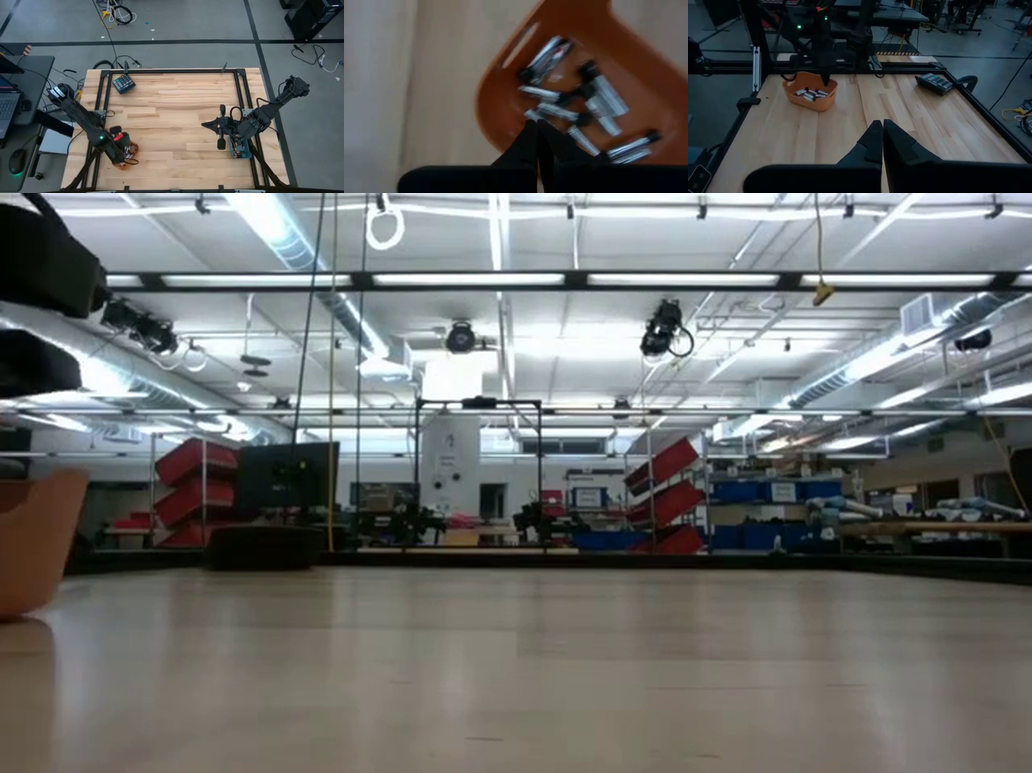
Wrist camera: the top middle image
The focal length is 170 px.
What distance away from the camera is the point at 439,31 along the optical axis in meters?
0.15

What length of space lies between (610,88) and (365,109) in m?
0.21

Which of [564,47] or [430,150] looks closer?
[564,47]

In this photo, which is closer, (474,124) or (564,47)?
(564,47)

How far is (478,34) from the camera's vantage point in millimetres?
147

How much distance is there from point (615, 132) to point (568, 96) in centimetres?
4.8

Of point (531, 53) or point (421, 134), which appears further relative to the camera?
point (421, 134)

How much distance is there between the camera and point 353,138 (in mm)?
162

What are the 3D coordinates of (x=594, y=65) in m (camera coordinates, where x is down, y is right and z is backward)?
(-0.025, 0.059, -0.132)

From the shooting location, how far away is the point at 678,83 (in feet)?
0.42

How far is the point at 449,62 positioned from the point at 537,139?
4.35 inches

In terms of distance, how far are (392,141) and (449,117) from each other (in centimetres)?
6.1

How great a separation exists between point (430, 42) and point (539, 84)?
0.10m

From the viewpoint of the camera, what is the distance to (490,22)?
0.15 m

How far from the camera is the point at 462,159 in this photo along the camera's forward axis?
16.1 centimetres

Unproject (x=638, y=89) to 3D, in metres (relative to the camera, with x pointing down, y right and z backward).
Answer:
(-0.006, 0.096, -0.136)

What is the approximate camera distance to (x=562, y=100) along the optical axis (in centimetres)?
13.3

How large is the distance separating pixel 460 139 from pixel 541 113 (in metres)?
0.08

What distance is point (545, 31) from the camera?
0.438 ft

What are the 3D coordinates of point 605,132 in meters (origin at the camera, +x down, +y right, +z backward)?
(0.027, 0.070, -0.137)

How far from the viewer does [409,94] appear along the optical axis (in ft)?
0.51
